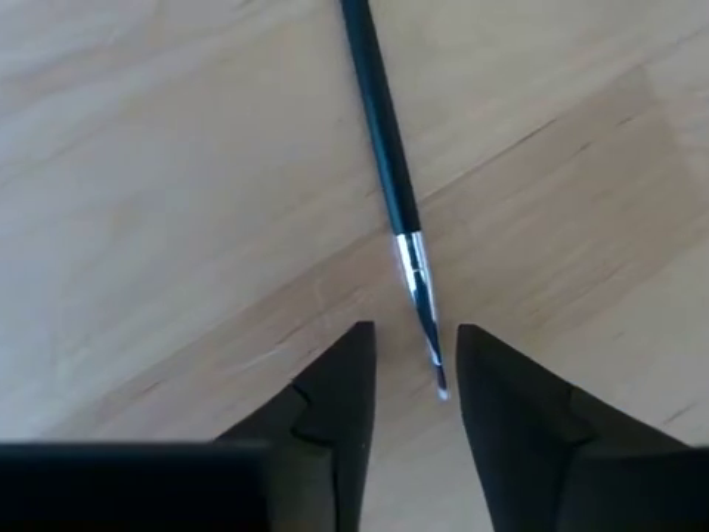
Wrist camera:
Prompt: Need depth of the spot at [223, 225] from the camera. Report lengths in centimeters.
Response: 9.9 centimeters.

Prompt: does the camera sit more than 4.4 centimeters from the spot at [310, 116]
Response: Yes.

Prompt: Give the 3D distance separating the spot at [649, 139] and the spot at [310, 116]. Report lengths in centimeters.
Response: 7.7 centimeters.

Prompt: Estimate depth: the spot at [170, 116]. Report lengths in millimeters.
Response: 96 millimeters.

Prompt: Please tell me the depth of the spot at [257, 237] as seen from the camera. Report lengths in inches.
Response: 3.9 inches.

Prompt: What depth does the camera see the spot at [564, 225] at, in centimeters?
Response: 10.7 centimeters.

